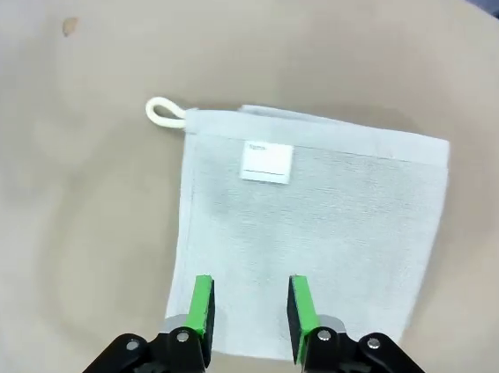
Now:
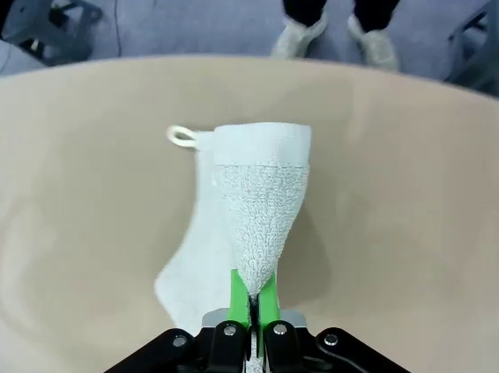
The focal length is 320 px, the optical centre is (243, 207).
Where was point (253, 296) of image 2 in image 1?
moved
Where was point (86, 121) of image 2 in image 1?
[317, 10]
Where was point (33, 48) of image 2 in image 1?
out of view
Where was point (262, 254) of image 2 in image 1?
moved
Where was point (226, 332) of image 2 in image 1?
on the gripper
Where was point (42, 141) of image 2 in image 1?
[208, 23]
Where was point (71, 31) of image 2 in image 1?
out of view
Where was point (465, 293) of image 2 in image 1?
out of view
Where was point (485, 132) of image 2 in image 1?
out of view
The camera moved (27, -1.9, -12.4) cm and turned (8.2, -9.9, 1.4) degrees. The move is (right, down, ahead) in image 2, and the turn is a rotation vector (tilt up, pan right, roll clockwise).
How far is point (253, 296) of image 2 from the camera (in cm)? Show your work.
In image 1: it moved, so can't triangulate
Estimated depth: about 12.9 cm
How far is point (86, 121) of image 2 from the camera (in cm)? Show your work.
In image 1: (317, 10)
Lens distortion: too large to triangulate
Estimated depth: about 33.3 cm
